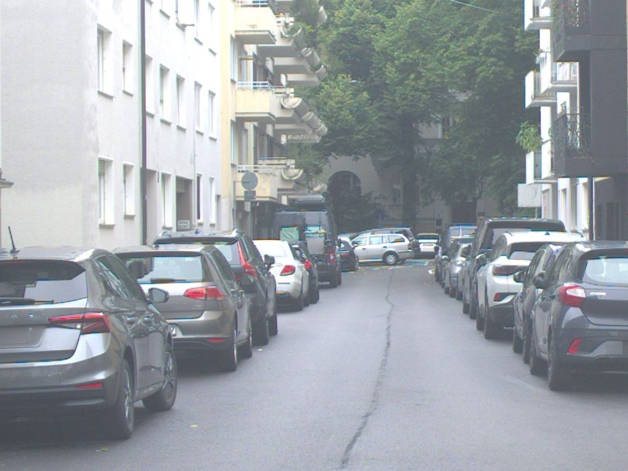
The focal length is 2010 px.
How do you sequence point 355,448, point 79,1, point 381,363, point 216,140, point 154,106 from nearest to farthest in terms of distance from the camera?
point 355,448 → point 381,363 → point 79,1 → point 154,106 → point 216,140

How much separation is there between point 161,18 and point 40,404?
35.3 metres

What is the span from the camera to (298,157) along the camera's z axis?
259 ft

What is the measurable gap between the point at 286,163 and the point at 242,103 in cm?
1156

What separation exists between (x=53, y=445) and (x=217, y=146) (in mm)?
44929

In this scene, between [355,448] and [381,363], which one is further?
[381,363]

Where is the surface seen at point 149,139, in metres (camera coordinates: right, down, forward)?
(-3.87, -2.24, 47.49)

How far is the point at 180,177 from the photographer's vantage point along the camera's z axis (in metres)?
52.4

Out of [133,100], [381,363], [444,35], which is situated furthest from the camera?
[444,35]

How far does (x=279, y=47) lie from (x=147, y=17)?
32287mm

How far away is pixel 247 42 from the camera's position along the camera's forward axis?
67.7 metres

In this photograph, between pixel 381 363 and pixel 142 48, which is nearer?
pixel 381 363

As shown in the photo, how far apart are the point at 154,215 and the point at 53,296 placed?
33.4 metres

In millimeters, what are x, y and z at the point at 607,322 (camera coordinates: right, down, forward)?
(2843, 839, 19421)

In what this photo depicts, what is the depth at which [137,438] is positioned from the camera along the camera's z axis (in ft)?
49.5

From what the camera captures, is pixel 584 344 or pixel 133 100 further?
pixel 133 100

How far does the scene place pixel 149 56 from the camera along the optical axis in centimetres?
4809

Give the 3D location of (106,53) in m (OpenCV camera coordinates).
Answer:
(-4.30, -3.74, 41.91)

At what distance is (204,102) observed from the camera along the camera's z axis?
57996 mm

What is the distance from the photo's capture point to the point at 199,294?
881 inches

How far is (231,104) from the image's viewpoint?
65964 mm

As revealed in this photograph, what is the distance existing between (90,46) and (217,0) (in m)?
21.5

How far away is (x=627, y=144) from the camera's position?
47.1 metres
